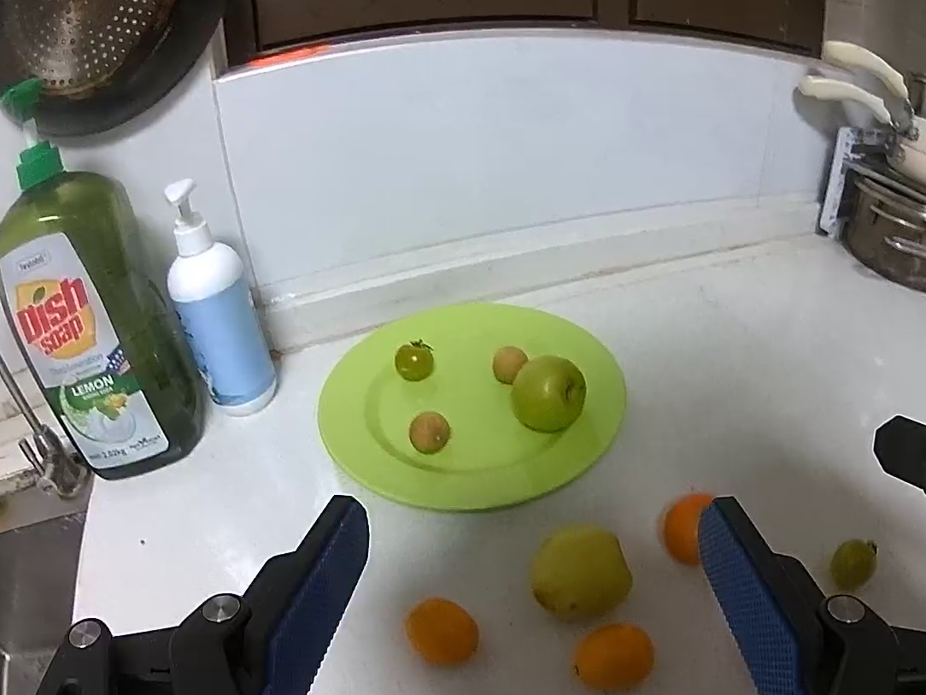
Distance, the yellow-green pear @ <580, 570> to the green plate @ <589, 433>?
12.2 cm.

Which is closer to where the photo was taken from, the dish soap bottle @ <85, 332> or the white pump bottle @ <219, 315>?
The dish soap bottle.

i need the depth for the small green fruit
24.4 cm.

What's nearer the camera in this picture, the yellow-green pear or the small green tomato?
The yellow-green pear.

